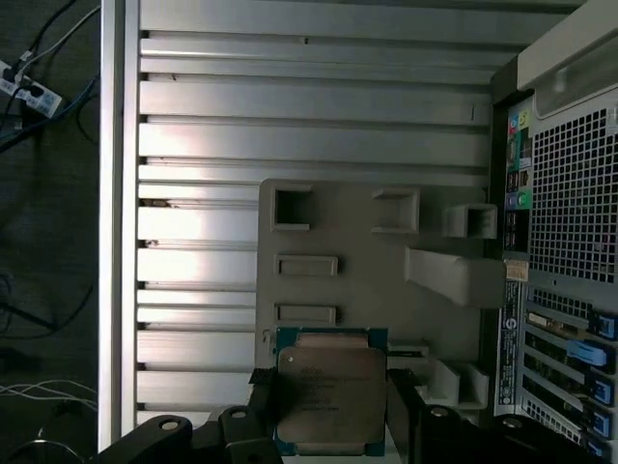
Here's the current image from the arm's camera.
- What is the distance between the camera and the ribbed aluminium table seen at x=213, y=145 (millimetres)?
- 363 millimetres
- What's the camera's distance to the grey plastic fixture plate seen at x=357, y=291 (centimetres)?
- 36.4 centimetres
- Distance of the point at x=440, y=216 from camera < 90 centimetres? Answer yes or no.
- yes
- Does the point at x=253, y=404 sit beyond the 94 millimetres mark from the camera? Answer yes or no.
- yes
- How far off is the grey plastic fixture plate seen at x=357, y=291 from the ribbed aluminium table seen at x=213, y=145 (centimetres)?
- 19.5 centimetres
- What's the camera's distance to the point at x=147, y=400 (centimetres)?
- 37.0 centimetres
